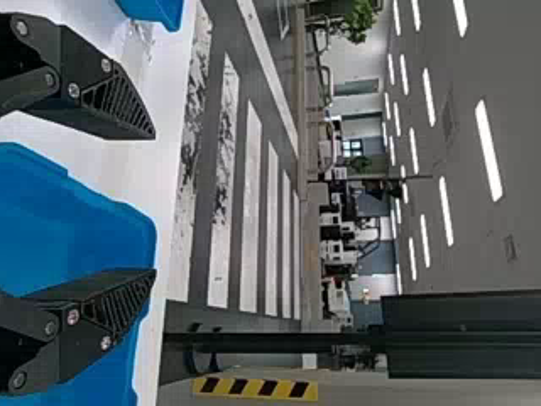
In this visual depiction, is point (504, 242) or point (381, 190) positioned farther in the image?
point (381, 190)

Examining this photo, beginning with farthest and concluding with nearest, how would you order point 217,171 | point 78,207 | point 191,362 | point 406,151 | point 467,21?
point 406,151
point 467,21
point 217,171
point 191,362
point 78,207

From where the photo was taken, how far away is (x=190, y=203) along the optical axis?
2500 millimetres

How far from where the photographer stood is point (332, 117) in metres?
6.82

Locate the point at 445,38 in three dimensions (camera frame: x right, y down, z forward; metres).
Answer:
(2.505, -2.365, 5.177)

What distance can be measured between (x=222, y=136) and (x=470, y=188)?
3.29 meters

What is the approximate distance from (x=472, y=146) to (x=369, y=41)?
3.23m

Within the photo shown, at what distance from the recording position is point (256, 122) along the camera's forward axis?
4.24 meters

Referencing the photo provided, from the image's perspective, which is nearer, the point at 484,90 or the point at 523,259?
the point at 523,259

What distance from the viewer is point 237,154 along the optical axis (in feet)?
11.54

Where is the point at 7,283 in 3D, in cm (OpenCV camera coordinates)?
(-25.2, 7.7, 35.2)

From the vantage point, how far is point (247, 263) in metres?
3.64

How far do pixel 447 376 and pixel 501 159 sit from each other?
313.6 centimetres

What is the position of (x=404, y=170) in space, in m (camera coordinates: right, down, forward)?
(2.375, -0.584, 6.452)

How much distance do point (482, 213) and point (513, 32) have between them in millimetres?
1959

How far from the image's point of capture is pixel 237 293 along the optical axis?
3.31 meters

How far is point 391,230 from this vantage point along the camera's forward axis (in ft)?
22.36

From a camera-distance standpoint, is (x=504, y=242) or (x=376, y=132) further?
(x=376, y=132)

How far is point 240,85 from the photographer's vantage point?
12.267ft

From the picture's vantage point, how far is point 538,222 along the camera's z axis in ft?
10.50

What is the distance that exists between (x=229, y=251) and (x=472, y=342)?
6.866ft

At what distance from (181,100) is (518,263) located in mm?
3899

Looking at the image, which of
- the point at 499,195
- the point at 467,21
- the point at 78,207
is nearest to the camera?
the point at 78,207
